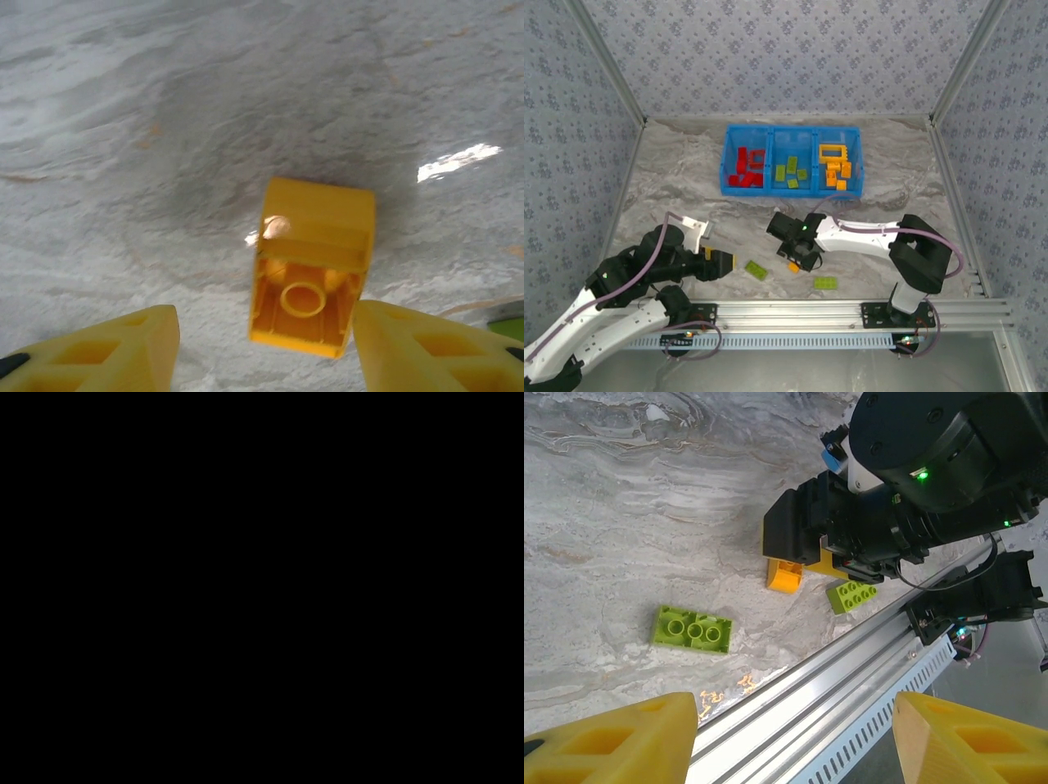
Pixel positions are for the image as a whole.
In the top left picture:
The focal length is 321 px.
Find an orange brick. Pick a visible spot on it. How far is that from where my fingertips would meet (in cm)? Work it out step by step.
Where the fingertips would meet: at (266, 317), depth ≈ 9.3 cm
Orange brick: at (311, 261), depth ≈ 8.9 cm
Forward = object depth - fingertip depth = 8.9 - 9.3 = -0.4 cm
Right of the fingertips ≈ 1.2 cm
Down from the fingertips ≈ -1.7 cm
Total distance = sqrt(forward^2 + right^2 + down^2) = sqrt((-0.4)^2 + 1.2^2 + (-1.7)^2) = 2.1 cm
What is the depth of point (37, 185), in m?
0.124
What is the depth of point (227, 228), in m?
0.116
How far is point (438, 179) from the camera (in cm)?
9.6
